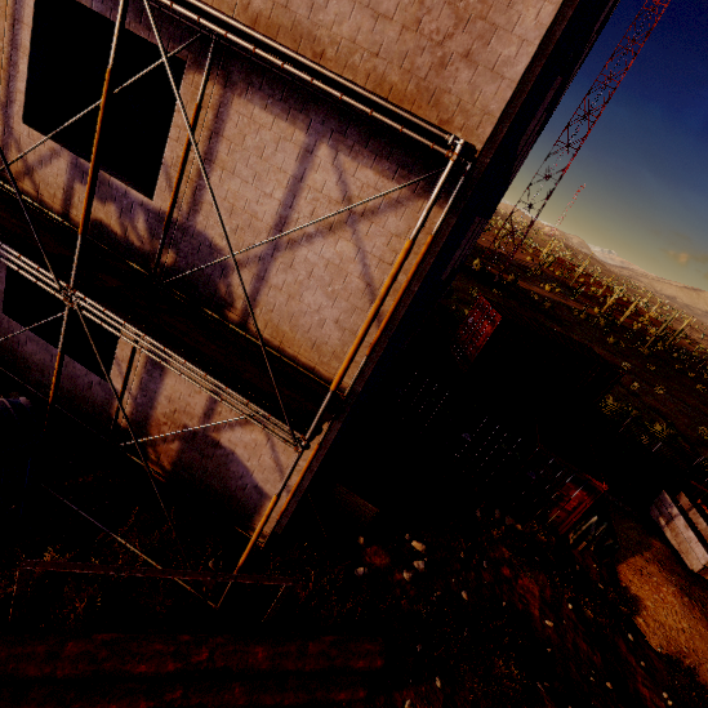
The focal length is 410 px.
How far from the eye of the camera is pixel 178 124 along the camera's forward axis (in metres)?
6.68

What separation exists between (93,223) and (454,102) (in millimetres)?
6611

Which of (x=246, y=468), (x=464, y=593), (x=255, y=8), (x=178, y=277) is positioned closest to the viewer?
(x=255, y=8)

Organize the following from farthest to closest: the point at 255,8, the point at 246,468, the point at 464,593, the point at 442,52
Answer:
the point at 464,593
the point at 246,468
the point at 255,8
the point at 442,52

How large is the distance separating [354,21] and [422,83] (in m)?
1.22

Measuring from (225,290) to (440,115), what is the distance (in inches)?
172

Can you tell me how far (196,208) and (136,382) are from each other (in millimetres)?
3875

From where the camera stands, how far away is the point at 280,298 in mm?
6994

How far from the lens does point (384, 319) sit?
6234mm

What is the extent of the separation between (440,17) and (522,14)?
3.23 ft

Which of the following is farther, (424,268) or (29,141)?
(29,141)

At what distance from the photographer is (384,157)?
5814 mm

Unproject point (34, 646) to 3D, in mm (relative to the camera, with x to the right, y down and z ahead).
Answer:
(-3991, 3664, 5318)

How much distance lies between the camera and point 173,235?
24.0ft

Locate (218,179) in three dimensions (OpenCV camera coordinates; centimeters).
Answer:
(-216, -279, 673)

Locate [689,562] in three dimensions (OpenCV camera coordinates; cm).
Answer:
(1298, 809, 1538)

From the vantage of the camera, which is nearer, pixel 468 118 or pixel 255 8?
pixel 468 118

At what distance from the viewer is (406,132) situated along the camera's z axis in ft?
13.2

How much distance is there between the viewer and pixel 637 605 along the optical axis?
499 inches

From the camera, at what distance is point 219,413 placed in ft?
26.7

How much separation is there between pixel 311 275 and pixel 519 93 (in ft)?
12.4

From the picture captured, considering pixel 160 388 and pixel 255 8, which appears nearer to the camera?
pixel 255 8

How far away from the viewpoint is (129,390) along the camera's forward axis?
8.75 m
